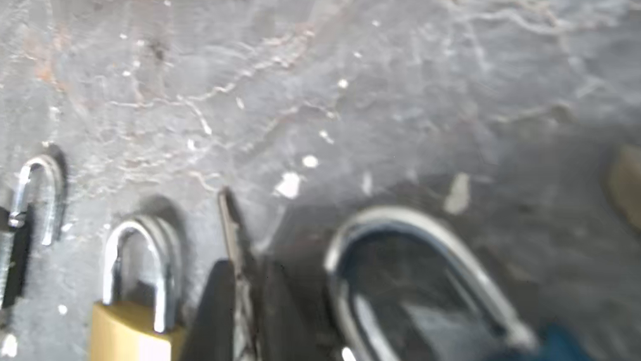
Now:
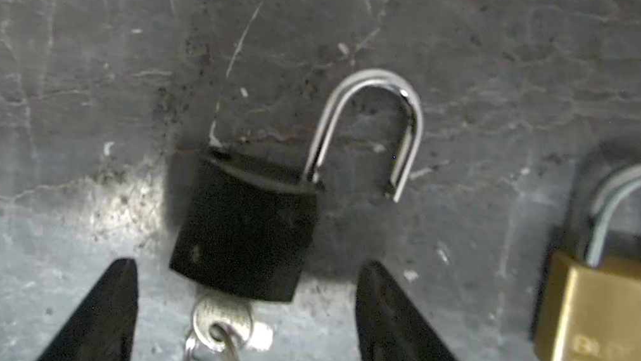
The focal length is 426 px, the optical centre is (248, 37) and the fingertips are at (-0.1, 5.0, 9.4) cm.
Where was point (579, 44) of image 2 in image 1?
[126, 125]
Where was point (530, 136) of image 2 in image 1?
[108, 198]
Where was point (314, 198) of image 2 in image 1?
[26, 244]
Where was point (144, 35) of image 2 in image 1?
out of view
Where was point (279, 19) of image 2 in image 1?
[28, 131]
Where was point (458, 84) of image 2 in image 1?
[80, 162]
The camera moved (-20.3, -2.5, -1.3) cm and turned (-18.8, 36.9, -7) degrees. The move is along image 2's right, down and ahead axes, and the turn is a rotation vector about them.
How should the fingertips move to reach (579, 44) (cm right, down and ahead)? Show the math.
Match in image 1: (126, 125)
Lens distortion: small
Corrected for the turn = (126, 125) rotated by (18.8, -36.9, 7) degrees = (-320, -61)
Disparity in x = -320 - 579 = -899 px
Pixels from centre = -320 - 248 = -568 px
Depth = (focal length * move right - pixels from centre * move ahead) / disparity = (426 * (-20.3) - (-568) * (-1.3)) / (-899) = (-8647.8 - 738.4) / (-899) = -9386.2 / (-899) = 10.4 cm
Right of the camera = (x - centre x) * depth / focal length = (579 - 248) * 10.4 / 426 = 8.1 cm
Down from the camera = (y - centre y) * depth / focal length = (44 - 37) * 10.4 / 426 = 0.2 cm
From the fingertips = (right, down, depth) - fingertips = (8.1, 0.2, 10.4) - (-0.1, 5.0, 9.4) = (8.2, -4.8, 1.0) cm
Between the fingers? no
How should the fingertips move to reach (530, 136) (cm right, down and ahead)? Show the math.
Match in image 1: (108, 198)
Lens distortion: small
Corrected for the turn = (108, 198) rotated by (18.8, -36.9, 7) degrees = (-349, 47)
Disparity in x = -349 - 530 = -879 px
Pixels from centre = -349 - 248 = -597 px
Depth = (focal length * move right - pixels from centre * move ahead) / disparity = (426 * (-20.3) - (-597) * (-1.3)) / (-879) = (-8647.8 - 776.1) / (-879) = -9423.9 / (-879) = 10.7 cm
Right of the camera ≈ 7.1 cm
Down from the camera ≈ 2.3 cm
From the fingertips = (right, down, depth) - fingertips = (7.1, 2.3, 10.7) - (-0.1, 5.0, 9.4) = (7.2, -2.7, 1.3) cm
Between the fingers? no
